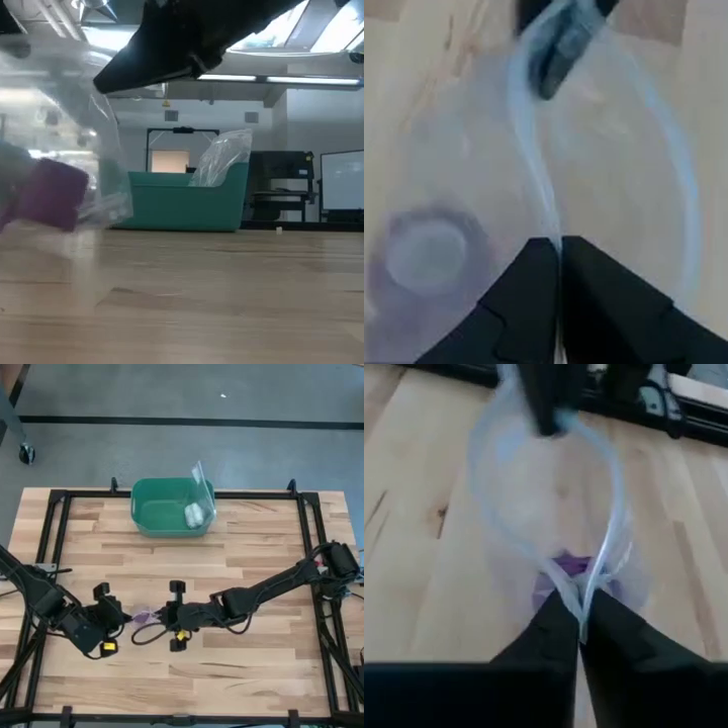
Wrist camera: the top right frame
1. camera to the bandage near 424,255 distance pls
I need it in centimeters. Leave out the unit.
26
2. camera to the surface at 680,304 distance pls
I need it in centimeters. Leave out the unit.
26
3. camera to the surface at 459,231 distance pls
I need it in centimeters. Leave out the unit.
27
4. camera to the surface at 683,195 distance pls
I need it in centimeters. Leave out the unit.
29
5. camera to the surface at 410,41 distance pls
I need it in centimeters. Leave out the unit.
32
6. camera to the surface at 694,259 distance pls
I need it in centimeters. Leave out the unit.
27
